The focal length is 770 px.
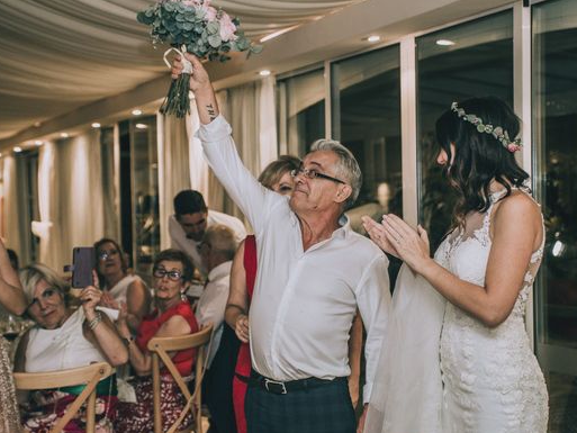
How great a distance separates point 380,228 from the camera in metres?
2.30

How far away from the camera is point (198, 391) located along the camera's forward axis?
3.96 meters

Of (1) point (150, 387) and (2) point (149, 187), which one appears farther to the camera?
(2) point (149, 187)

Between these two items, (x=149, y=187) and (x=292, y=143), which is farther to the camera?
(x=149, y=187)

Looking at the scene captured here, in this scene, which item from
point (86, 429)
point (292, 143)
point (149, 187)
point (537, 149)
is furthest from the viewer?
point (149, 187)

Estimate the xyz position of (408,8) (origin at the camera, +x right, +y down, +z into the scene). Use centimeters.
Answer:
(63, -109, 406)

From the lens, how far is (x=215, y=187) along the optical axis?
6.62 metres

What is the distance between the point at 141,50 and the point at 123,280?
1.63m

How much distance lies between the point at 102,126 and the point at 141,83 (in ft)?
6.78

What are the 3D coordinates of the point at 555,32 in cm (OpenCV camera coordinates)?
(129, -89, 373)

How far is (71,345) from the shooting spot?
3449 millimetres

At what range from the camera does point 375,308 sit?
2631 mm

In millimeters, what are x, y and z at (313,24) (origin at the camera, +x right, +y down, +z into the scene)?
(157, -1221, 4902)

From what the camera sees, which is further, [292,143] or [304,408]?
[292,143]

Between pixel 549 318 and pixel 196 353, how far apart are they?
5.92 feet

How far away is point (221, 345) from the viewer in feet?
14.3

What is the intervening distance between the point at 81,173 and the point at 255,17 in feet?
19.5

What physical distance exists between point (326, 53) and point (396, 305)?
2799mm

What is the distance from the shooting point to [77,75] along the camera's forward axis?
6.60 meters

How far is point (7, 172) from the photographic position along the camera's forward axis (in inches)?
508

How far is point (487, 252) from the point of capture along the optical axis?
7.60ft

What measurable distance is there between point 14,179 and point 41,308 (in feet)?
32.4

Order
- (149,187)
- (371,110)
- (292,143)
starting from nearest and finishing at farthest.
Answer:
(371,110), (292,143), (149,187)
